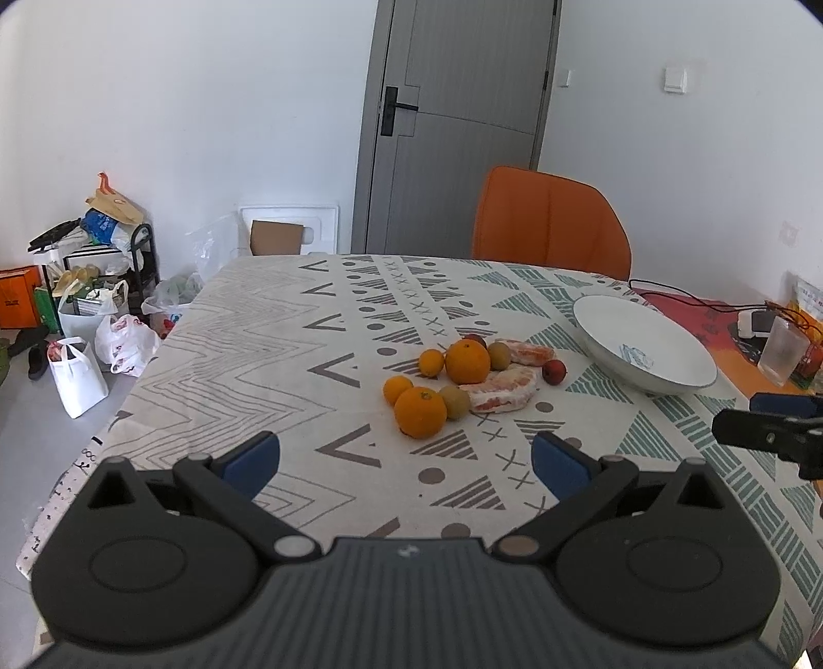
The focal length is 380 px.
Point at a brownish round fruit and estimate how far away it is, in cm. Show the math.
Pixel: (458, 403)
Opposite edges: (451, 385), (462, 417)
Apparent span = sqrt((462 - 451)^2 + (417 - 385)^2) = 34 px
Physical span: about 2.6 cm
Distance from the camera = focal length * physical span / apparent span = 380 * 2.6 / 34 = 29.1 cm
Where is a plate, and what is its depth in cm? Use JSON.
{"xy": [630, 337], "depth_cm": 44.3}
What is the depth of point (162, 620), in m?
0.035
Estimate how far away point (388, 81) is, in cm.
136.7
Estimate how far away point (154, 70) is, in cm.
106.5
